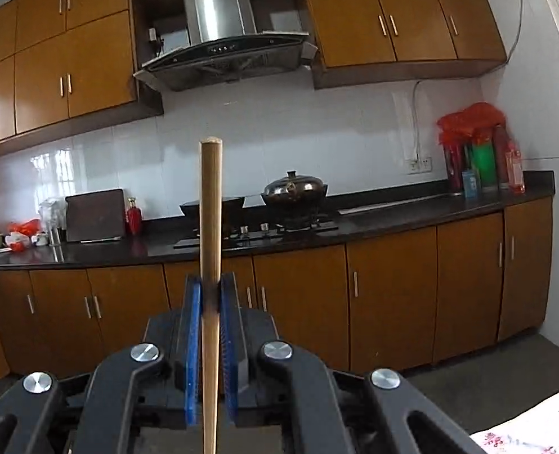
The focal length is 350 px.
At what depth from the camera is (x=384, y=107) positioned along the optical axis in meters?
1.870

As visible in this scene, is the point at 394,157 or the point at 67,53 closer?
the point at 67,53

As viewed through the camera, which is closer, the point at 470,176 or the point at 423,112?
the point at 470,176

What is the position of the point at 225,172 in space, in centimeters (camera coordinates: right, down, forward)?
(-29.9, -30.1, 190.7)

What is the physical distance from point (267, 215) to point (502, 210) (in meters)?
1.164

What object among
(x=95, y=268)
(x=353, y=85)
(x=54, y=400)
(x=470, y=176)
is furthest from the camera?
(x=353, y=85)

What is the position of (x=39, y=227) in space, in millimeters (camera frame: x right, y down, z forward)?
(-1565, 29, 1901)

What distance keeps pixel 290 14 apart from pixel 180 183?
1214 mm

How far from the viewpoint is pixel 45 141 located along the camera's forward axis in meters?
1.830

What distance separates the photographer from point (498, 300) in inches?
56.11

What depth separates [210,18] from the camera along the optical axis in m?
1.477

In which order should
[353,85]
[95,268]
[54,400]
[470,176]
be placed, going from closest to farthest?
[54,400] < [95,268] < [470,176] < [353,85]

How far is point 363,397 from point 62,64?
2.016 metres

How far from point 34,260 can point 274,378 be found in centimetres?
186.1

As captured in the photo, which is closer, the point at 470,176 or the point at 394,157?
the point at 470,176

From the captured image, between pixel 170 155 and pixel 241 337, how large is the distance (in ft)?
6.412

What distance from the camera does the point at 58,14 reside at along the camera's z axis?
1.398 meters

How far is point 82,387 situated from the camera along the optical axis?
0.068 metres

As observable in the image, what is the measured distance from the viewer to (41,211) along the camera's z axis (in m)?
1.786

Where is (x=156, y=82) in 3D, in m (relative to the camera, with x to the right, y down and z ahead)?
(-0.619, -0.749, 1.611)

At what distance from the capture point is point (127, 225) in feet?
6.176

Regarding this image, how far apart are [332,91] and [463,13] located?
3.052 feet

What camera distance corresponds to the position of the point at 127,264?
1388mm
